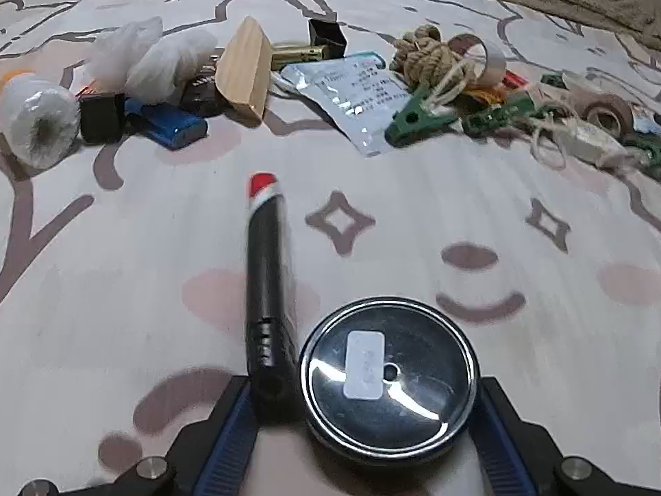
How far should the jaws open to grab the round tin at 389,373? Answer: about 4.6 centimeters
